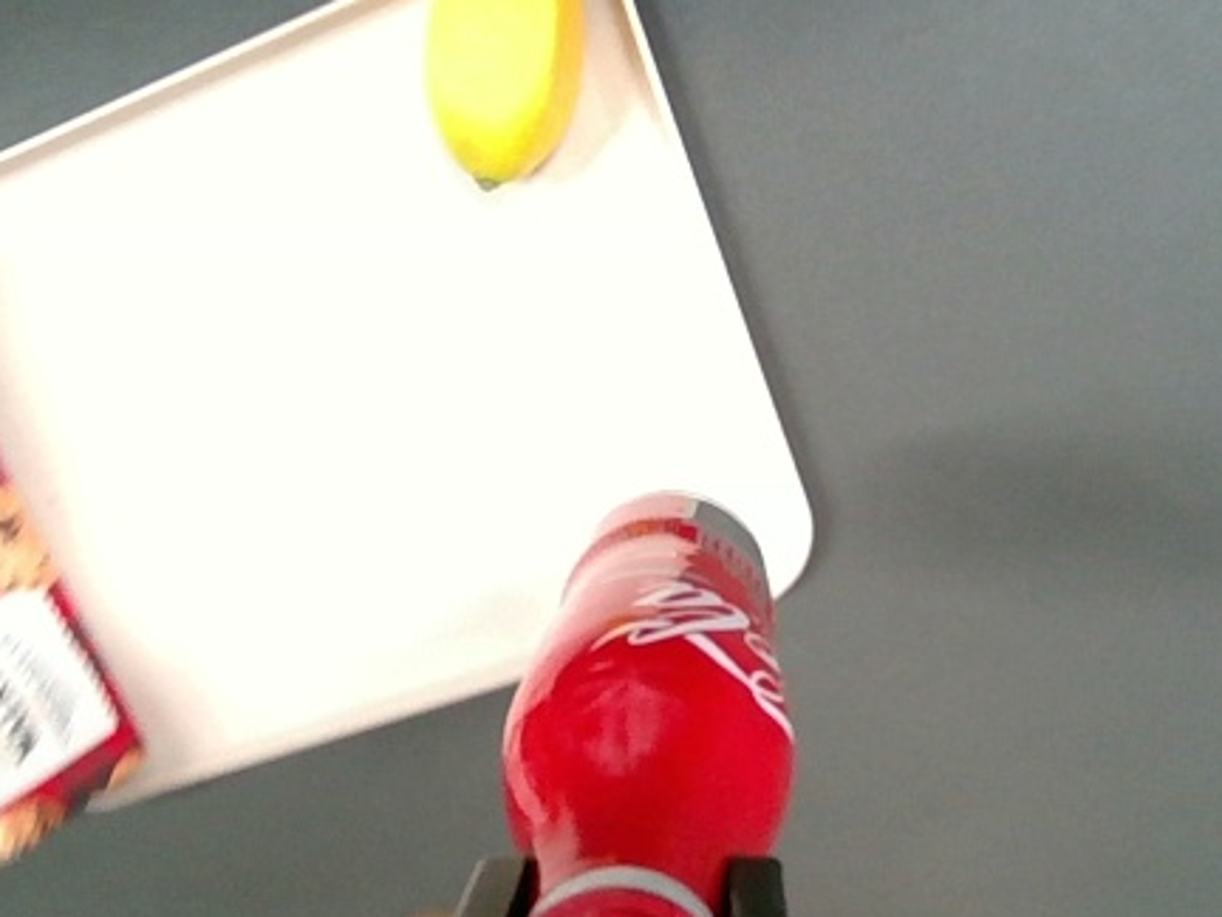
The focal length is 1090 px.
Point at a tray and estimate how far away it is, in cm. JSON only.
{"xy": [321, 400], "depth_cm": 41.8}
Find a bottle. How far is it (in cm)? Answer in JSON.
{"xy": [649, 748], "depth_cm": 15.5}
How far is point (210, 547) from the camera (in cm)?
44.0
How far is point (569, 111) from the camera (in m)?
0.366
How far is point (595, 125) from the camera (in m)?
0.378
